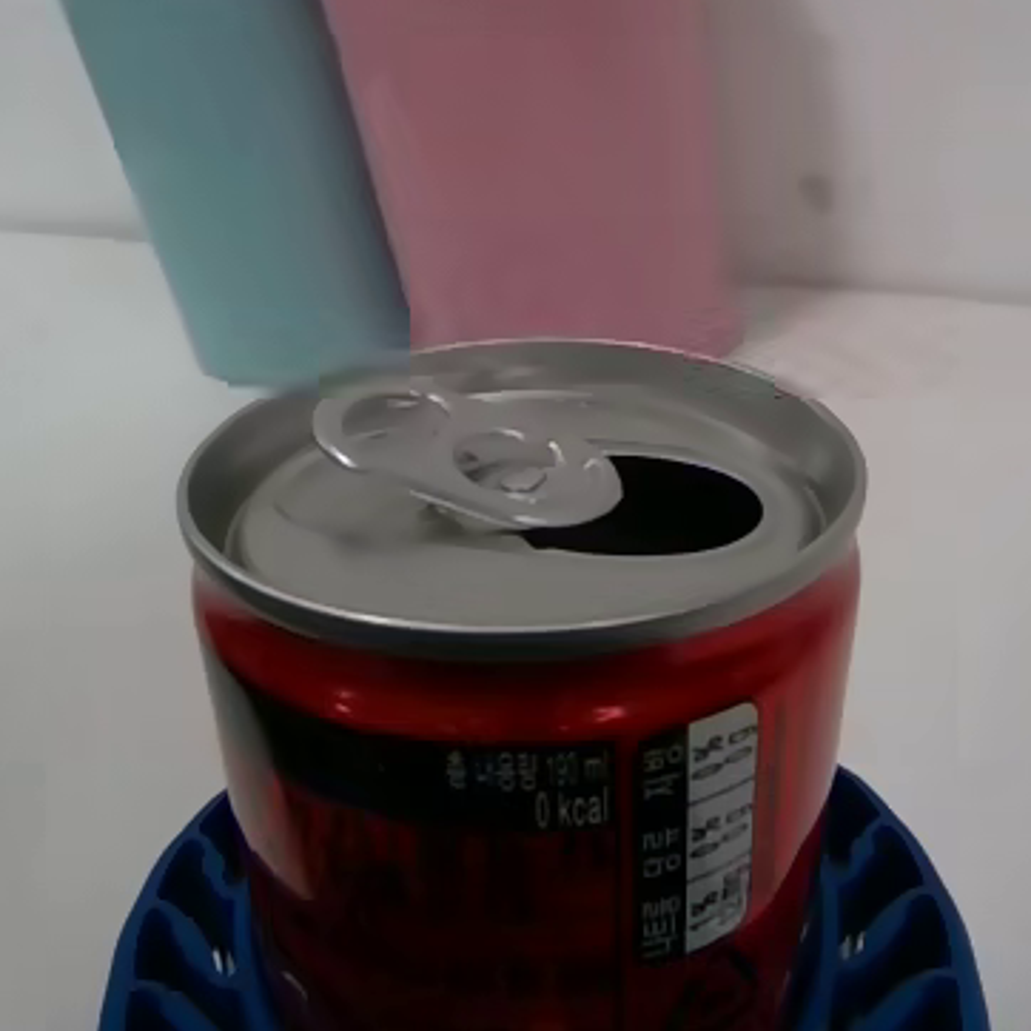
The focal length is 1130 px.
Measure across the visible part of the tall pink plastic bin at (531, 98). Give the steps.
Physical span ≈ 14.2 cm
Edges: (359, 124), (704, 85)
Span in the image = sqrt((704 - 359)^2 + (124 - 85)^2) = 347 px
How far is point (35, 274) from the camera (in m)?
0.837
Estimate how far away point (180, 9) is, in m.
0.482
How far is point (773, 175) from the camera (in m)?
0.547
